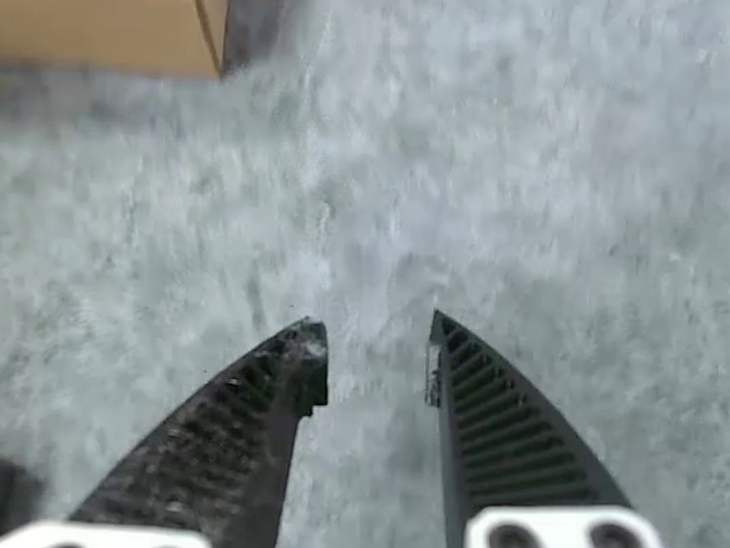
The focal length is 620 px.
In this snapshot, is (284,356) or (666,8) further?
(666,8)

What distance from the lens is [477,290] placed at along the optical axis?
0.169 m

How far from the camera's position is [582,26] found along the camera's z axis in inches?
7.41

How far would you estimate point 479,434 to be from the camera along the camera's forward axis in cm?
10.0

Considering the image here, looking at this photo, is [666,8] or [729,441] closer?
[729,441]

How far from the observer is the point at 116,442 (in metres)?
0.156

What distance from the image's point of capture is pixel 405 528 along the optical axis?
0.507 ft

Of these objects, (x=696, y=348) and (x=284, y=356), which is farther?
(x=696, y=348)

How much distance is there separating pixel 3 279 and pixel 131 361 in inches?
1.60

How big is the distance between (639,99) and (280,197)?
0.111m

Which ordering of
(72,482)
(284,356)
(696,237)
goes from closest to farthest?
(284,356)
(72,482)
(696,237)

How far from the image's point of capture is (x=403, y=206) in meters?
0.173

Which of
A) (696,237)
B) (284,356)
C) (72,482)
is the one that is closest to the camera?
(284,356)

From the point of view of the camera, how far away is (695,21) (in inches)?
7.49

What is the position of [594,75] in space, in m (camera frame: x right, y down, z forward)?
(0.070, -0.060, 0.185)

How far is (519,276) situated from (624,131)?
56 mm

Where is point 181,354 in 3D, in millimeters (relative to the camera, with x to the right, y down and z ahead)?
(-47, 21, 161)

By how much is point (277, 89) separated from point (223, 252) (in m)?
0.051

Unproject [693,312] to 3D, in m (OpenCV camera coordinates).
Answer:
(0.091, 0.010, 0.170)

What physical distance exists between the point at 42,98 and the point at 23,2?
3.3 centimetres

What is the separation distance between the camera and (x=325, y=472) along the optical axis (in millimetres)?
156

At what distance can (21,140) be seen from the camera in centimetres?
17.3

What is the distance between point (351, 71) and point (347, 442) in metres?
0.106
